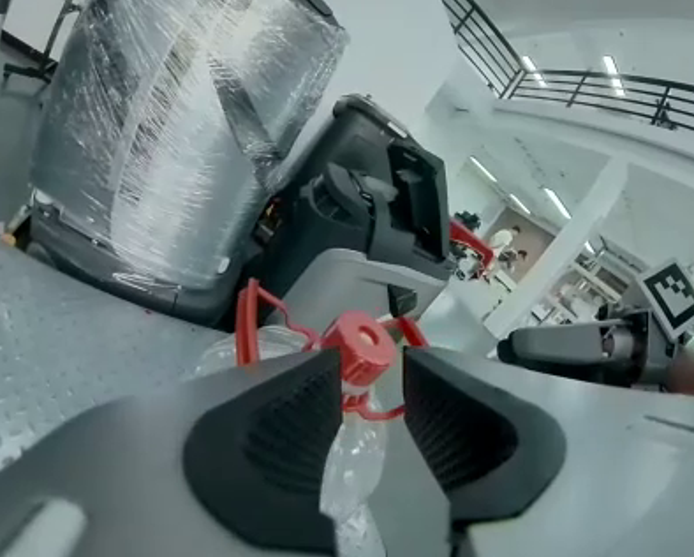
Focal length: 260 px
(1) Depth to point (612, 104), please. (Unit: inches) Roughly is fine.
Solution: 81 in.
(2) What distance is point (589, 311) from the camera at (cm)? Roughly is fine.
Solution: 210 cm.
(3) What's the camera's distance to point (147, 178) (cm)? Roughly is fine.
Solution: 49 cm.
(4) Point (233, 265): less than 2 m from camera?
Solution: Yes.
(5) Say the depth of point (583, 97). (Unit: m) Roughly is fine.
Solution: 2.37 m.
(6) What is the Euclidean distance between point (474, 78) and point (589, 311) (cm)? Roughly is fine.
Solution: 375 cm.
